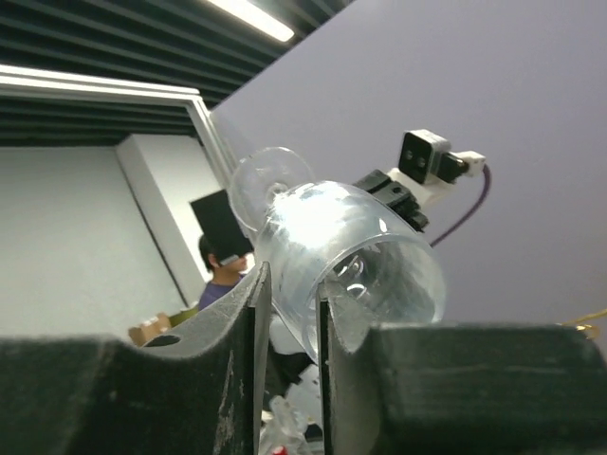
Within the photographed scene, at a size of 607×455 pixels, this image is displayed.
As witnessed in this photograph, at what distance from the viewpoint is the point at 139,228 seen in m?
3.69

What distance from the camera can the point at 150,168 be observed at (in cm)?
372.6

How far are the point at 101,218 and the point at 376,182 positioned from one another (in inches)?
143.85

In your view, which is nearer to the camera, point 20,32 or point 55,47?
point 20,32

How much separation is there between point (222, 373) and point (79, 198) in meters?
3.89

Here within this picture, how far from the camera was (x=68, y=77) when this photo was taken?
655 millimetres

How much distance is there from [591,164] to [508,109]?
0.499 feet

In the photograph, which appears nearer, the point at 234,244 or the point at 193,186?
the point at 234,244

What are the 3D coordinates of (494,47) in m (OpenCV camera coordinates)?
(0.303, -0.292, 0.608)

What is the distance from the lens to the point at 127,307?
324.1 cm

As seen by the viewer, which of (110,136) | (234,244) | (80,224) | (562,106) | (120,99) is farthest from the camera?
(110,136)

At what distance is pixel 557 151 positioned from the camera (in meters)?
0.60

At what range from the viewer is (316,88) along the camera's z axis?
76.8cm

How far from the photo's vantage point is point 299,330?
0.15 meters

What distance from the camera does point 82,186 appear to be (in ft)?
11.23

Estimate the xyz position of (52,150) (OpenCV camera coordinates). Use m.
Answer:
(-2.345, -0.678, 3.355)

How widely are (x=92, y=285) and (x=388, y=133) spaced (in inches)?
124.53

